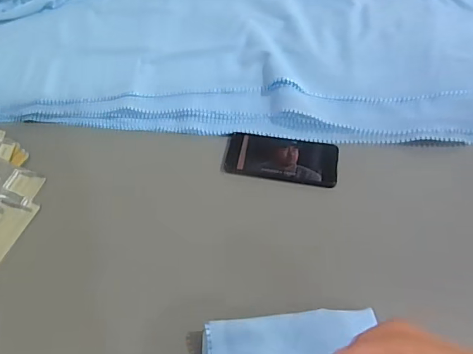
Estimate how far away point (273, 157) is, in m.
0.64
